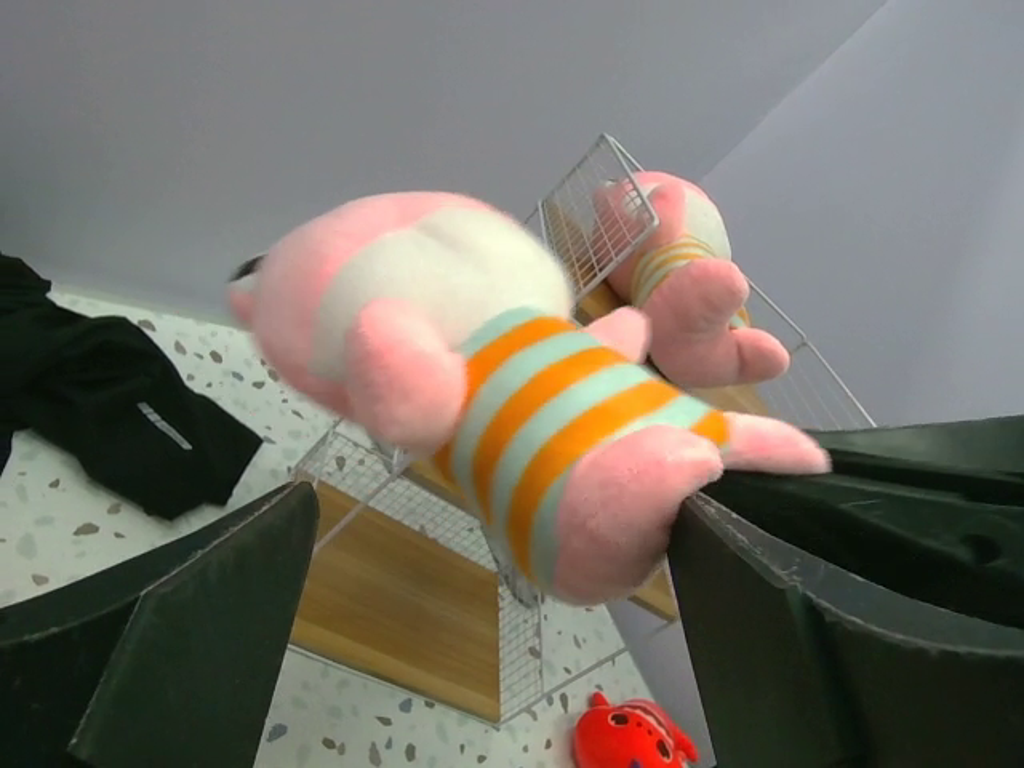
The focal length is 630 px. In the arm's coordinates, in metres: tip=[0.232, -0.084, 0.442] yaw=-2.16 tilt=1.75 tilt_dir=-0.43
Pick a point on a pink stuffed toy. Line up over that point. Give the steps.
Pink stuffed toy: at (556, 415)
Spot straight below the gripper: below the image
Gap right in the image ≈ 0.006 m
Gap up in the image ≈ 0.017 m
Image right, in the arm's axes = (cos(yaw), sin(yaw)) = (cos(-2.16), sin(-2.16)) = (-0.556, -0.831)
Image up, in the arm's axes = (-sin(yaw), cos(yaw)) = (0.831, -0.556)
Move = gap right * image right + gap up * image up = 0.006 * (-0.556, -0.831) + 0.017 * (0.831, -0.556) = (0.011, -0.014) m
New position = tip + move = (0.232, -0.084) + (0.011, -0.014) = (0.243, -0.098) m
Length of the move = sqrt(0.011^2 + (-0.014)^2) = 0.018 m
Lined up before moving (within 0.02 m)? 0.018 < 0.02, so yes
